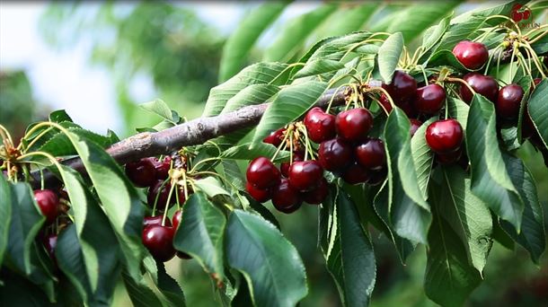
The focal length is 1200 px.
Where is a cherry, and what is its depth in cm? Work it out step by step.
Location: (354, 124)
Endpoints: (337, 129), (372, 118)
Size in the image = sqrt((372 - 337)^2 + (129 - 118)^2) = 37 px
Real size ≈ 2.5 cm
Distance from the camera = focal length * real size / size in the image = 1200 * 2.5 / 37 = 81.1 cm
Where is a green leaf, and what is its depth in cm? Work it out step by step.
Location: (490, 162)
Endpoints: (474, 96), (516, 227)
Size in the image = sqrt((516 - 474)^2 + (227 - 96)^2) = 138 px
Real size ≈ 8.9 cm
Distance from the camera = focal length * real size / size in the image = 1200 * 8.9 / 138 = 77.4 cm
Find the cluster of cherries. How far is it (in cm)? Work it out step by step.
Location: (158, 204)
Endpoints: (150, 157), (167, 260)
Size in the image = sqrt((167 - 150)^2 + (260 - 157)^2) = 104 px
Real size ≈ 7.5 cm
Distance from the camera = focal length * real size / size in the image = 1200 * 7.5 / 104 = 86.5 cm
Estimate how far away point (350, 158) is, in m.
0.83
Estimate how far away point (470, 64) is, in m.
0.87
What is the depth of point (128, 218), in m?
0.76
